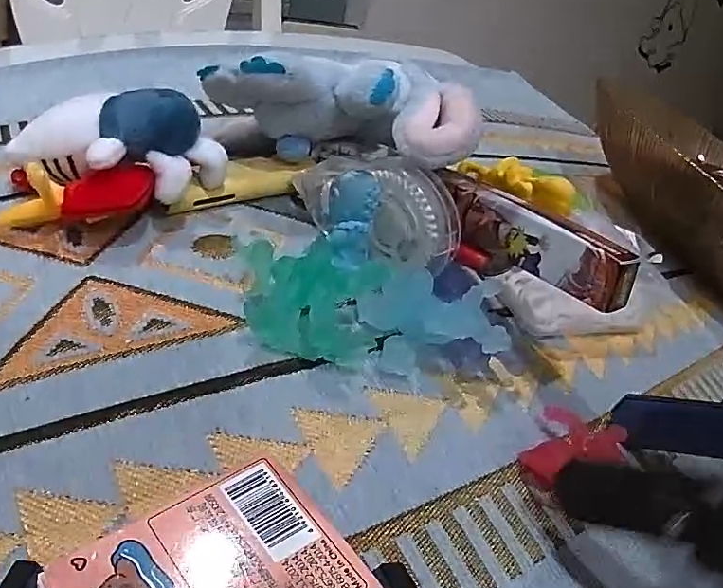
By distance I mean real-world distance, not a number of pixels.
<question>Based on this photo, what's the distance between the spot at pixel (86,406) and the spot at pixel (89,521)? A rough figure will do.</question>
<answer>Approx. 4 centimetres</answer>
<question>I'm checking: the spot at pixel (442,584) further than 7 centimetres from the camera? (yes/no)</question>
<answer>Yes</answer>
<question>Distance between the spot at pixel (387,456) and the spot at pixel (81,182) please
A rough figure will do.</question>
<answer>Approx. 14 centimetres</answer>
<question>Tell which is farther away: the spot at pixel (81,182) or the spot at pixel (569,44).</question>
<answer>The spot at pixel (569,44)</answer>
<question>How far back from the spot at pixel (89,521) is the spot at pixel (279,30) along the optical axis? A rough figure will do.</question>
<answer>Approx. 55 centimetres</answer>
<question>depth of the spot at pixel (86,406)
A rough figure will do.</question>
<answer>Approx. 14 centimetres</answer>
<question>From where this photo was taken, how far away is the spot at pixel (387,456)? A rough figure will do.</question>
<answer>Approx. 16 centimetres</answer>
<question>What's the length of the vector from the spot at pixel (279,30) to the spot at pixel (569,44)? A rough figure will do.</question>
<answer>Approx. 225 centimetres</answer>
